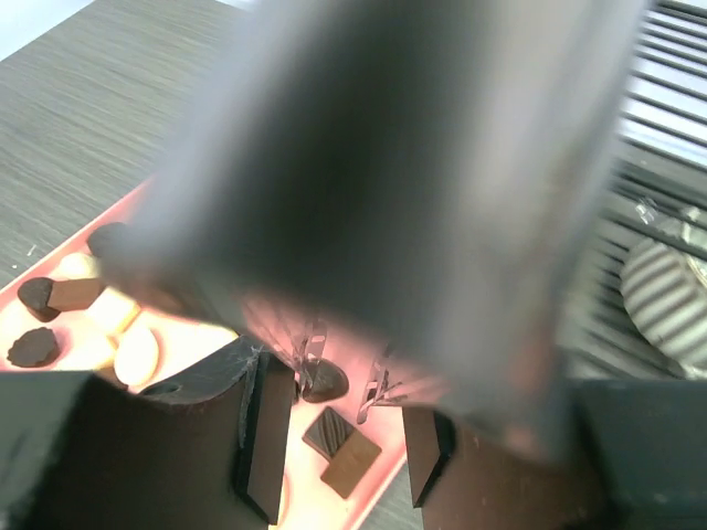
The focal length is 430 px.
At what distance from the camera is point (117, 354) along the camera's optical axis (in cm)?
29.3

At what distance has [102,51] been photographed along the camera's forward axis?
490mm

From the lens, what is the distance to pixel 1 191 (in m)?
0.388

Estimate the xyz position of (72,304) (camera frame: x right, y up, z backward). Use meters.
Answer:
(-0.205, -0.029, -0.311)

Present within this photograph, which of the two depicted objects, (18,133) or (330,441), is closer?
(330,441)

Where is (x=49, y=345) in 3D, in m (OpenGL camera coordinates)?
(-0.209, -0.055, -0.292)

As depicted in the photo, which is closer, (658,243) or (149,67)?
(658,243)

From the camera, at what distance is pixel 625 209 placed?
0.361 m

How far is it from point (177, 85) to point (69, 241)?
0.686 feet

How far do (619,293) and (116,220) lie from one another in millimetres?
403

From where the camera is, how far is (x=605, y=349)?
30.2 cm

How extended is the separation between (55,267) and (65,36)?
332mm

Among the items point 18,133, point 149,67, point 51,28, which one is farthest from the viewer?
point 51,28

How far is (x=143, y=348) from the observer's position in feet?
0.966

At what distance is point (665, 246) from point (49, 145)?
0.521 m

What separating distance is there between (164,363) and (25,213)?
20.7 cm

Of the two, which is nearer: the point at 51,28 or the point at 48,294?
the point at 48,294

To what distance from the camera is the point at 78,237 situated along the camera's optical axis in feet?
1.146

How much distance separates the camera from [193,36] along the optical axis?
501 mm

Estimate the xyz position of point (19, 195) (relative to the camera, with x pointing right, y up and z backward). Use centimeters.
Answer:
(-30.2, 6.2, -38.5)

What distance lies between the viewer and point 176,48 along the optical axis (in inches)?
19.31

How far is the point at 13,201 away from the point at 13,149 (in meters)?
0.069

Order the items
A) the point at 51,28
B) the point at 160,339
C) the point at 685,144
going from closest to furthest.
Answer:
the point at 160,339 → the point at 685,144 → the point at 51,28
